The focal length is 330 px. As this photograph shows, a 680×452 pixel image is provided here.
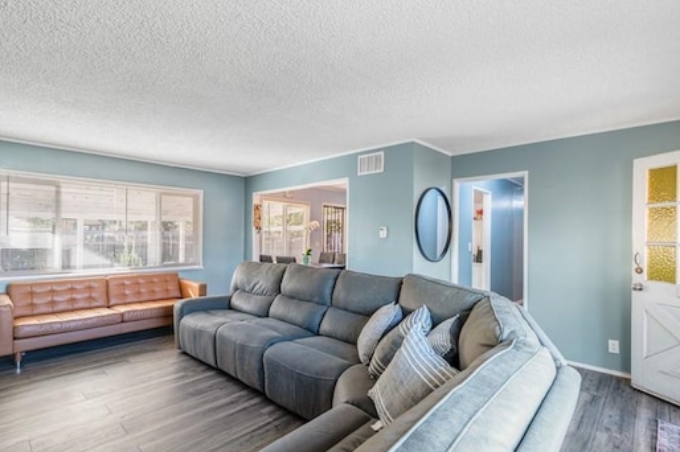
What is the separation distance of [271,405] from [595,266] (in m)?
3.43

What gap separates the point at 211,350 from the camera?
329 centimetres

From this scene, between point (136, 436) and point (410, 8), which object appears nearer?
point (410, 8)

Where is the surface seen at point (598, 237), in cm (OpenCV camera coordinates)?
(267, 12, 342)

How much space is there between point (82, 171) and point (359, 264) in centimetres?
396

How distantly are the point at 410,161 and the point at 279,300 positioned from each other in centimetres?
219

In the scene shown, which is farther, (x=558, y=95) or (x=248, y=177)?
(x=248, y=177)

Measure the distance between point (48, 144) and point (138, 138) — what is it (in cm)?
133

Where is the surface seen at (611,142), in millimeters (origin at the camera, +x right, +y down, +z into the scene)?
(2755, -849, 3363)

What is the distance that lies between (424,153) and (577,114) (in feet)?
5.14

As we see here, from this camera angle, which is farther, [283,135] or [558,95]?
[283,135]

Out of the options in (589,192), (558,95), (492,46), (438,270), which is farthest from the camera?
(438,270)

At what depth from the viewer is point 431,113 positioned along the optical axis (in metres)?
3.08

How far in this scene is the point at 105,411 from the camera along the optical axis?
8.47 ft

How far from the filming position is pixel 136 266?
16.9 ft

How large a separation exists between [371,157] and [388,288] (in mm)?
2102

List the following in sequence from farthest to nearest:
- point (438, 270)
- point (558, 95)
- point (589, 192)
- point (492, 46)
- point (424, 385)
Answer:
point (438, 270)
point (589, 192)
point (558, 95)
point (492, 46)
point (424, 385)

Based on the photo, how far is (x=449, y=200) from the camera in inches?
180

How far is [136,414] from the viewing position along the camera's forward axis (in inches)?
99.9

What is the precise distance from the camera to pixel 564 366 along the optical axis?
50.9 inches

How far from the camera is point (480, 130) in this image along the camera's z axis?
3550mm

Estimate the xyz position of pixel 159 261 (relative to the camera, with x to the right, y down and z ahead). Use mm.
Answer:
(-2873, 561, 5372)

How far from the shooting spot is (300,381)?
2.36m
